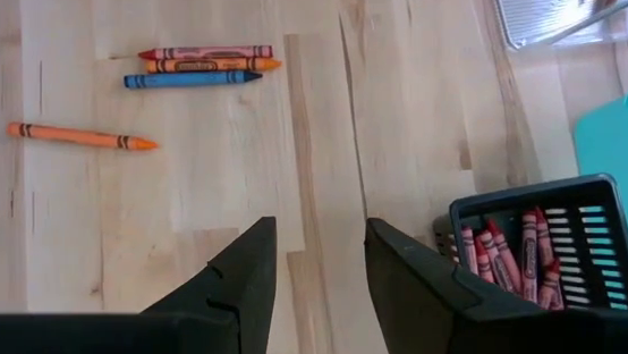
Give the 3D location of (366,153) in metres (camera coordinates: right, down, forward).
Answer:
(0.037, -0.017, 0.268)

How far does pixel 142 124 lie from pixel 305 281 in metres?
0.153

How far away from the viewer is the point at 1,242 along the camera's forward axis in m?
0.218

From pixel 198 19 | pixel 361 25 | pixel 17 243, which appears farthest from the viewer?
pixel 361 25

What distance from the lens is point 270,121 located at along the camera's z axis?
0.258 metres

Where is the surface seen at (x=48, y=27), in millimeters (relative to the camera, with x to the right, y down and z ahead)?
(-181, -101, 238)

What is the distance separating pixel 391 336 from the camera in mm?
88

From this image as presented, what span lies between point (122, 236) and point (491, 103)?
282 millimetres

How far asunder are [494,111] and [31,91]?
1.085ft

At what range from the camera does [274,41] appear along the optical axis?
26.6cm

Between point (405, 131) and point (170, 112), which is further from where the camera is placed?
point (405, 131)

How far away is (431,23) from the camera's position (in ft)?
0.951

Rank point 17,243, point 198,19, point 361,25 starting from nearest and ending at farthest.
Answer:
point 17,243, point 198,19, point 361,25

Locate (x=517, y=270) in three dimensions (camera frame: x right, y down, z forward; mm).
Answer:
(142, 65, 265)

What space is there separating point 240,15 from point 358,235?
17.8cm

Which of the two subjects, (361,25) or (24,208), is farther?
(361,25)

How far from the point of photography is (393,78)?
27.8 cm

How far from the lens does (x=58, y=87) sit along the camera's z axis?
0.235m

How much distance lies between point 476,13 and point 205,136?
232 mm

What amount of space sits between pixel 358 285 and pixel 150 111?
185mm

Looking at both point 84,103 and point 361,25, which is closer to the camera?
point 84,103

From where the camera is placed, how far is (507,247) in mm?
265

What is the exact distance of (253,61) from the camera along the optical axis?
0.834ft
